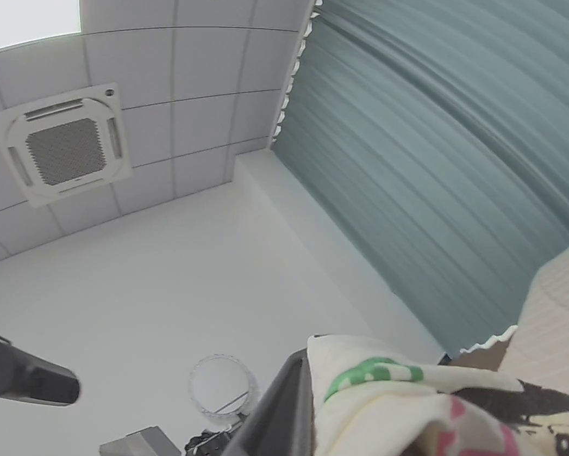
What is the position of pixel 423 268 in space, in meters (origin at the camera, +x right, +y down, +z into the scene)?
(1.141, 0.350, 2.157)

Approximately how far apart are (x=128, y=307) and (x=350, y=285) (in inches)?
76.17

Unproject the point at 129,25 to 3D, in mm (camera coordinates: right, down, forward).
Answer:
(-1035, -1266, 1434)

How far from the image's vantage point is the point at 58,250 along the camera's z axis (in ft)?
7.59

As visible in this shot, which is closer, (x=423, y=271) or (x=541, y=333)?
(x=541, y=333)

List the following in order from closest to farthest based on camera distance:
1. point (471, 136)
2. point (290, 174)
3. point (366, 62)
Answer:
point (471, 136) < point (366, 62) < point (290, 174)

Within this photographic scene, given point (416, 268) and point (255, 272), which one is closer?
point (416, 268)

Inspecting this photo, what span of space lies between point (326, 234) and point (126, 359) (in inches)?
81.62

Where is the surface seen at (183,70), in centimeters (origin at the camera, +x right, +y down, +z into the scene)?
(-79.9, -118.9, 192.6)

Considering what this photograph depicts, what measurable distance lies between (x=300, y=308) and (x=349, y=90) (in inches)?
77.26

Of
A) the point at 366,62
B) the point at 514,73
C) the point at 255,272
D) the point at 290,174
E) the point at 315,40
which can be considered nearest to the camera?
the point at 514,73

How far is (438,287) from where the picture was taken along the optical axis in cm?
209.8

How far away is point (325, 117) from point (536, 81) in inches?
67.34

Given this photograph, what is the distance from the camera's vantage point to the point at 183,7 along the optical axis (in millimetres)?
1531

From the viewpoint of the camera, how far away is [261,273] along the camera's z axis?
2698 mm

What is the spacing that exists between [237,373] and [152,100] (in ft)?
7.33

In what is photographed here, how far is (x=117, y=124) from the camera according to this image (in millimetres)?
1937

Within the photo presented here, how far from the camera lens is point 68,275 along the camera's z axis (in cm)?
222.3

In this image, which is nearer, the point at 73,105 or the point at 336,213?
the point at 73,105

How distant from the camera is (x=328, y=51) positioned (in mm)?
2091

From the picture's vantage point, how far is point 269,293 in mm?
2600

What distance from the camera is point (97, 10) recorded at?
123.7 cm

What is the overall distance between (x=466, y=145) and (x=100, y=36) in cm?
244.3
